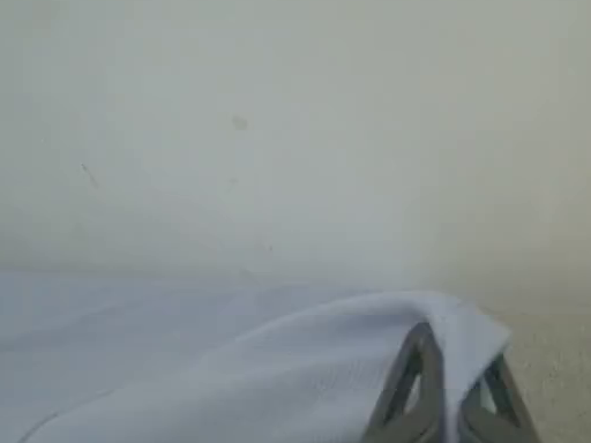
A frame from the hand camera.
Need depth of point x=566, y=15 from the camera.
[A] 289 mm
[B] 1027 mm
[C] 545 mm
[A] 289 mm
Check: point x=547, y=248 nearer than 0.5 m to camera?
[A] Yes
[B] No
[A] Yes
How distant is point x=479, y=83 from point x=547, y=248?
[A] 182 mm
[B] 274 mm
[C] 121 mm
[C] 121 mm
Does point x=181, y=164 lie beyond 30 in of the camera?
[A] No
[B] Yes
[A] No
